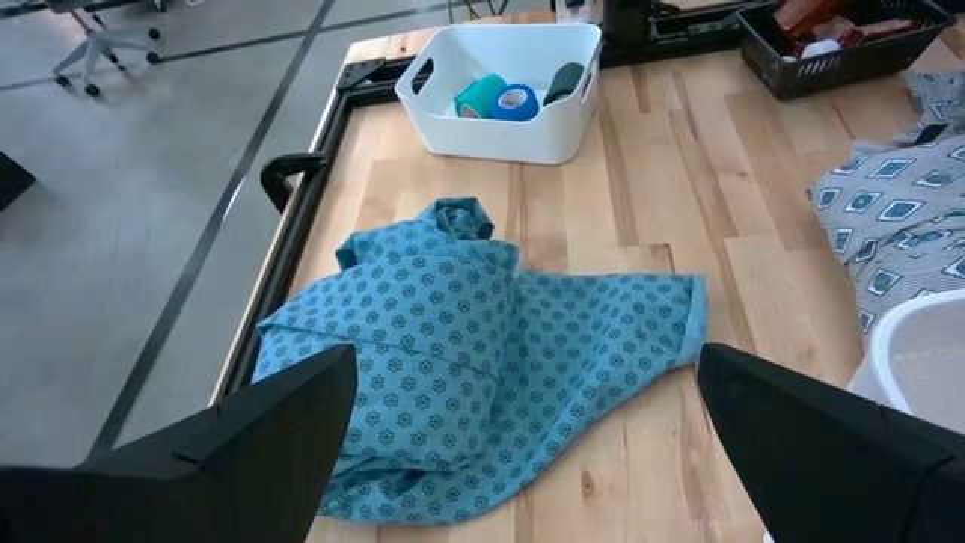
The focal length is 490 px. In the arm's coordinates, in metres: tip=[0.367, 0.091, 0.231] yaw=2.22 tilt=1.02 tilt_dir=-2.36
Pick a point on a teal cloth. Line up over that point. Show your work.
Teal cloth: at (468, 347)
Going straight down, the gripper lands at: (590, 542)
Offset right in the image ≈ -0.064 m
Offset up in the image ≈ 0.110 m
Image right, in the arm's axes = (cos(yaw), sin(yaw)) = (cos(2.22), sin(2.22)) = (-0.605, 0.797)
Image up, in the arm's axes = (-sin(yaw), cos(yaw)) = (-0.797, -0.605)
Move = offset right · image right + offset up · image up = -0.064 · (-0.605, 0.797) + 0.110 · (-0.797, -0.605) = (-0.049, -0.118) m
New position = tip + move = (0.367, 0.091) + (-0.049, -0.118) = (0.318, -0.027) m
Distance to move = √((-0.049)² + (-0.118)²) = 0.128 m
Already lined up (within 0.02 m)? 0.128 ≥ 0.02, so no
